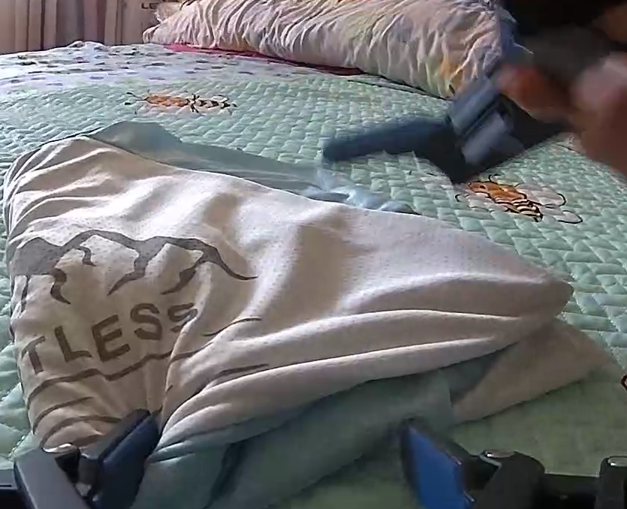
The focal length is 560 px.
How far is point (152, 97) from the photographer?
665 mm

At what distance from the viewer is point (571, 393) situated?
0.649ft

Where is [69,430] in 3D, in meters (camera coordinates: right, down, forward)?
(-0.063, 0.045, 0.130)

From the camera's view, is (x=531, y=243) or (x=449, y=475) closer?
(x=449, y=475)

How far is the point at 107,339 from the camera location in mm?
151

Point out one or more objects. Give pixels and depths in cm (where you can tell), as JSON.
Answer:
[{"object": "folded shirt", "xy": [244, 301]}, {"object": "pillow", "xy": [349, 23], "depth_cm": 107.2}]

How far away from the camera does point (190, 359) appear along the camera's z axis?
0.144m

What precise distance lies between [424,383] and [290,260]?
0.190ft

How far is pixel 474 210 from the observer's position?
0.400 meters

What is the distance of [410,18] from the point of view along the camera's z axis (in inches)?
38.60

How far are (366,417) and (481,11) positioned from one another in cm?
95.4

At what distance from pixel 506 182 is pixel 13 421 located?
0.458 m

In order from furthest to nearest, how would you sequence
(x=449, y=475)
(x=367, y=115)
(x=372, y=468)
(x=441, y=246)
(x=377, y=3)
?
1. (x=377, y=3)
2. (x=367, y=115)
3. (x=441, y=246)
4. (x=372, y=468)
5. (x=449, y=475)

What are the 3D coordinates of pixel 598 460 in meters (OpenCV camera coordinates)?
(0.098, 0.068, 0.163)

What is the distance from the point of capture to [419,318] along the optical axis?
0.158 metres

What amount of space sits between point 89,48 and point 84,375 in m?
1.430

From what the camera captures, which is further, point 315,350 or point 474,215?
point 474,215

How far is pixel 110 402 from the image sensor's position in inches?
5.47
